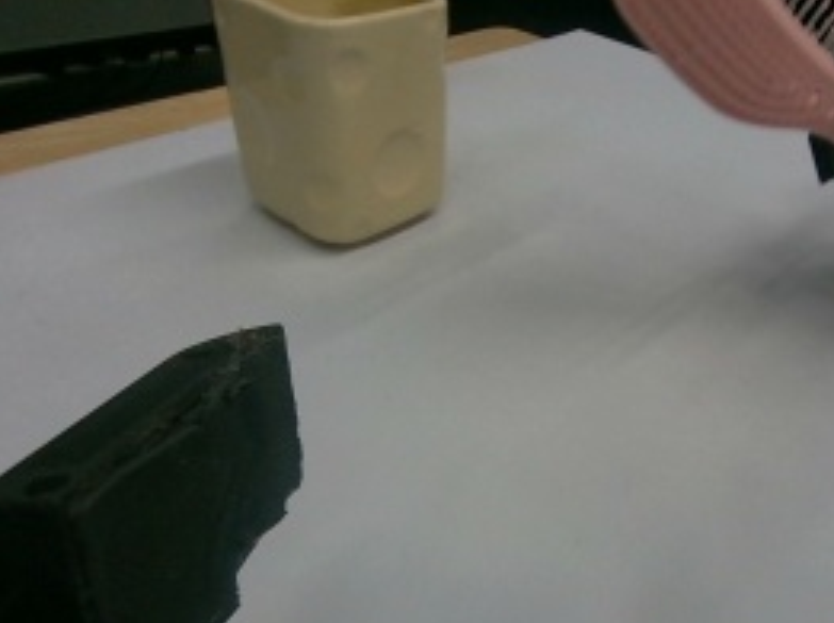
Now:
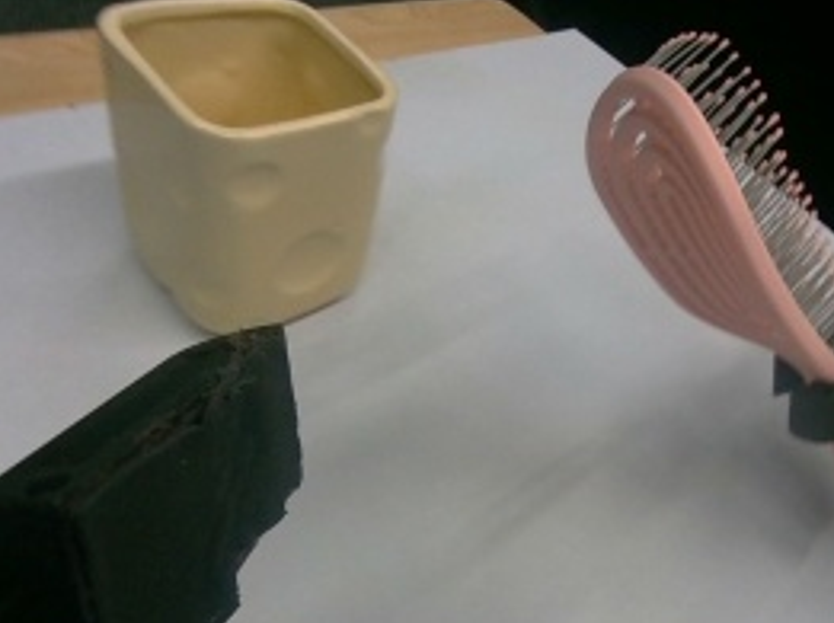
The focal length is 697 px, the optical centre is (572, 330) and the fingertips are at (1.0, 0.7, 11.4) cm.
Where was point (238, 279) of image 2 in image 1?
[343, 173]
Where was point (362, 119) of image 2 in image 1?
[423, 14]
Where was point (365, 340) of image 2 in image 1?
[454, 242]
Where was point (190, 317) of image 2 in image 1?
[306, 233]
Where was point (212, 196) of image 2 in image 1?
[314, 86]
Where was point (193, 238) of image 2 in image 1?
[304, 137]
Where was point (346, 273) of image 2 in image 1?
[430, 181]
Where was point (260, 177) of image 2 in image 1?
[351, 64]
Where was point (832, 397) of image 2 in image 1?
out of view
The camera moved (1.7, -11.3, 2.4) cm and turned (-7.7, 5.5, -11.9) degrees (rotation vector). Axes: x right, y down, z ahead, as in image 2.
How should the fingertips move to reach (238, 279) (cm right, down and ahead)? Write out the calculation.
Same point in image 1: (343, 173)
Lens distortion: small
With the camera's turn undone = (343, 173) rotated by (7.7, -5.5, 11.9) degrees = (305, 8)
Parallax in y = 8 - 279 = -271 px
Pixels from centre = 8 - 330 = -322 px
Depth = (focal length · move down - pixels from centre · move ahead) / parallax = (697 · (-11.3) - (-322) · 2.4) / (-271) = (-7876.1 - (-772.8)) / (-271) = -7103.3 / (-271) = 26.2 cm
Right of the camera = (x - centre x) · depth / focal length = (238 - 572) · 26.2 / 697 = -12.6 cm
Down from the camera = (y - centre y) · depth / focal length = (279 - 330) · 26.2 / 697 = -1.9 cm
From the fingertips = (right, down, depth) - fingertips = (-12.6, -1.9, 26.2) - (1.0, 0.7, 11.4) = (-13.6, -2.6, 14.8) cm
If I closed now, would that point be between the fingertips? no
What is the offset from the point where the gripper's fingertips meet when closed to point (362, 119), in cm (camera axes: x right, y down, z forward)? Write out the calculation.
Same point in image 1: (423, 14)
Lens distortion: small
With the camera's turn undone = (423, 14) rotated by (7.7, -5.5, 11.9) degrees = (424, -150)
Parallax in y = -150 - 119 = -269 px
Pixels from centre = -150 - 330 = -480 px
Depth = (focal length · move down - pixels from centre · move ahead) / parallax = (697 · (-11.3) - (-480) · 2.4) / (-269) = (-7876.1 - (-1152)) / (-269) = -6724.1 / (-269) = 25.0 cm
Right of the camera = (x - centre x) · depth / focal length = (362 - 572) · 25.0 / 697 = -7.5 cm
Down from the camera = (y - centre y) · depth / focal length = (119 - 330) · 25.0 / 697 = -7.6 cm
From the fingertips = (right, down, depth) - fingertips = (-7.5, -7.6, 25.0) - (1.0, 0.7, 11.4) = (-8.5, -8.3, 13.6) cm
If I closed now, would that point be between the fingertips? no
